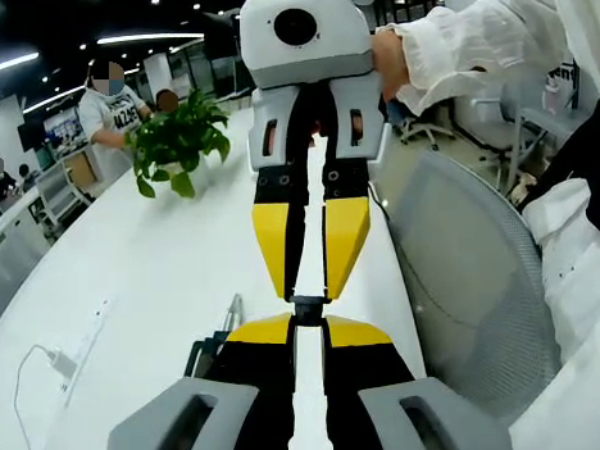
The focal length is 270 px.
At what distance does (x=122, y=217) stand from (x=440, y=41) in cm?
99.0

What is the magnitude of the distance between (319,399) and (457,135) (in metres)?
2.933

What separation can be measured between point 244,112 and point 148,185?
4.027ft

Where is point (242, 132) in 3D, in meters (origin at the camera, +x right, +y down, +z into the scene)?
(-0.287, -0.458, 1.276)

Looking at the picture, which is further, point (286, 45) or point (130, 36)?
point (130, 36)

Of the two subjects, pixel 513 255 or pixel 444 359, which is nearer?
pixel 513 255

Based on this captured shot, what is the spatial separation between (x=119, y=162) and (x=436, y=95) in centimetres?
172.5

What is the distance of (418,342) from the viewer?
0.307 m

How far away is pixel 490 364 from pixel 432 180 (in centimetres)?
29.2

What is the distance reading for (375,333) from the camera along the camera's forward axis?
0.091 m

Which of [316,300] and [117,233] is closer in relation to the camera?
[316,300]

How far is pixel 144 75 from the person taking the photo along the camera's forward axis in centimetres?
460.8

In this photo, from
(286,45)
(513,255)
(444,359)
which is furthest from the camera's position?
(444,359)

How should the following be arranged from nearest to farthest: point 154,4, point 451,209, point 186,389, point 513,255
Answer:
point 186,389 < point 513,255 < point 451,209 < point 154,4

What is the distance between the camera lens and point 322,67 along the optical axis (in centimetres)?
13.8

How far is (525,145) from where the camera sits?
1.183 metres

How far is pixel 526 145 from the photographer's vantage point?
1184 millimetres

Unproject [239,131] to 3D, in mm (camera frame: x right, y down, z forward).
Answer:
(-319, -483, 1324)

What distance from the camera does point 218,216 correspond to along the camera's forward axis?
66.9cm

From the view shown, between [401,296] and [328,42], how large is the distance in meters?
0.352

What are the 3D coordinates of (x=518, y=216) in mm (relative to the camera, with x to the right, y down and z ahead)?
(250, -4, 236)

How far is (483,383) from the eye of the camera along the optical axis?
0.201 meters

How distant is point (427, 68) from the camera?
0.655ft
